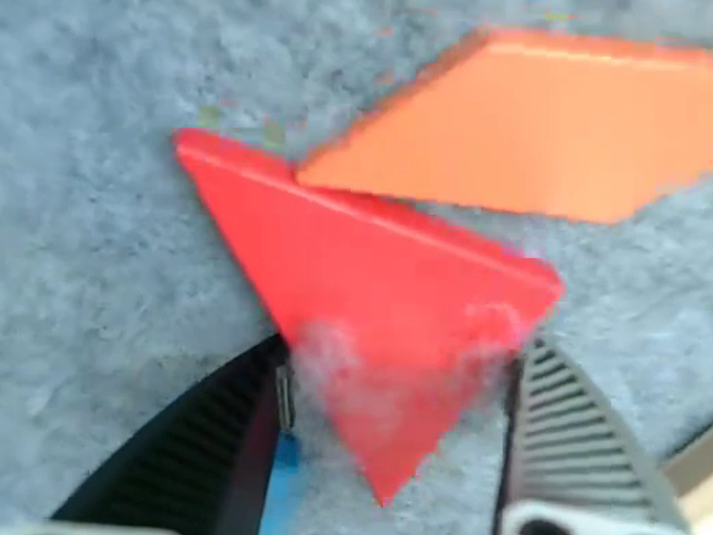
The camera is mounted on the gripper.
> Tell me the distance between the surface at (211,470) and the surface at (463,67).
6.8 centimetres
> I'd like the distance from the camera to the surface at (526,475).
8.5 centimetres
> What's the depth to the surface at (683,68)?
8.1 centimetres
> Tell me the distance from the viewpoint to the surface at (404,370).
11.6 centimetres
> how far apart the surface at (501,158) and the surface at (683,68)
2.5 centimetres
> Are the camera and the surface at (420,34) less than 7 centimetres apart? (yes/no)
no
> Tell me the distance between the camera and the surface at (463,67).
8.3 centimetres
